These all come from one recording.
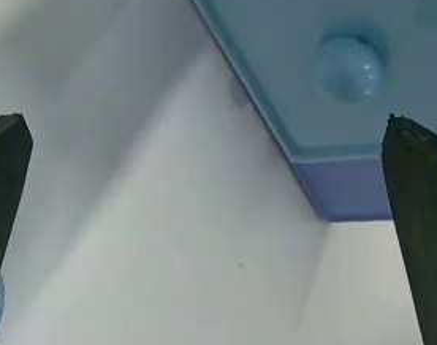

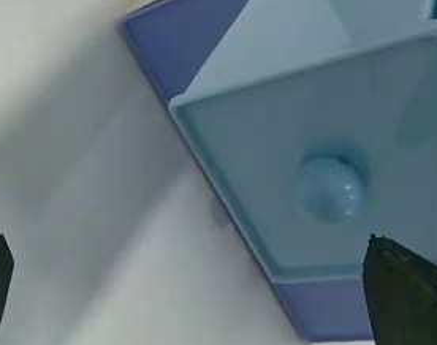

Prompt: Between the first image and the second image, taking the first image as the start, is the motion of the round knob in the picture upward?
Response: no

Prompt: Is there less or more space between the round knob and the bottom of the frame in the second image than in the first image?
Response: less

